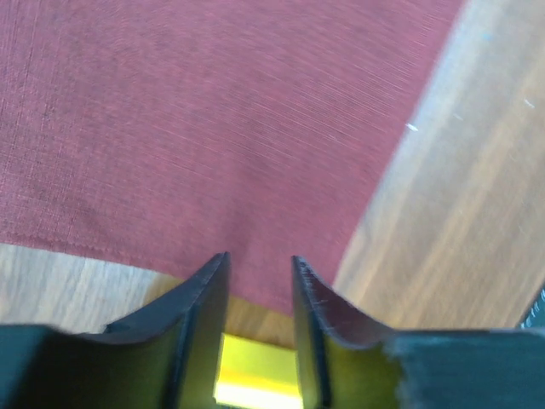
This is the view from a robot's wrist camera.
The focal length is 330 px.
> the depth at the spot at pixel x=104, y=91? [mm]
About 179 mm.
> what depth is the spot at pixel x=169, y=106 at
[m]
Looks like 0.185 m.
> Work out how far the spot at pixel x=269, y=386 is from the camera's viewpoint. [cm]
It's roughly 18.4 cm from the lens.
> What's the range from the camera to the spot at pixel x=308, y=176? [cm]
I'd say 20.7 cm.
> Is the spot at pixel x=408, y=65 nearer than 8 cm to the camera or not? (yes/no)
no
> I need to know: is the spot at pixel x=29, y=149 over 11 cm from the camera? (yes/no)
yes
